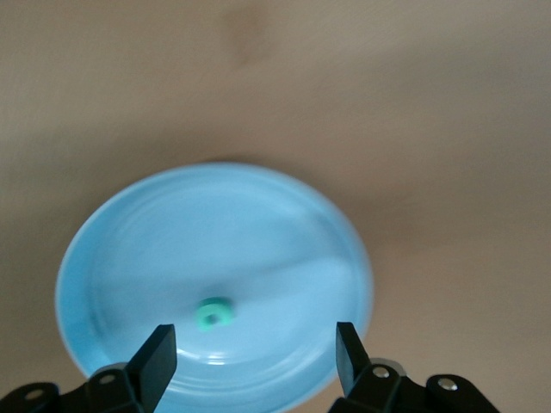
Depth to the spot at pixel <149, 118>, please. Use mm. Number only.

194

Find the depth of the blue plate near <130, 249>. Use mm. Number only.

216

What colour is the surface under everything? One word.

Beige

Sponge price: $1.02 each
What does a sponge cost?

A sponge costs $1.02.

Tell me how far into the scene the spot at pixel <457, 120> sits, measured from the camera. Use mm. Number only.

216

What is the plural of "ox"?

The plural of "ox" is "oxen".

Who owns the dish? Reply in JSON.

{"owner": null, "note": "can't tell from the photo"}

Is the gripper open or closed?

The gripper is open, with its two fingers apart.

